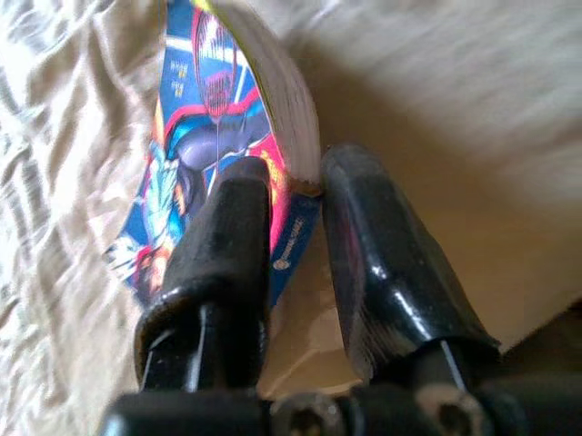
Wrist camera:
Comparing point (x=176, y=157) with point (x=98, y=318), the nearer to the camera is point (x=176, y=157).
Behind point (x=211, y=55), at a greater camera distance, sits point (x=39, y=149), by 0.121 m.
From point (x=181, y=121) to point (x=211, y=55) it is 0.047 m.
From the camera's viewpoint, the closer of point (x=57, y=249) and point (x=10, y=294) is point (x=57, y=249).
Looking through the camera, point (x=181, y=121) is about 0.195 m away.
The segment joining point (x=98, y=318) and point (x=176, y=157) has a length of 0.136 m.
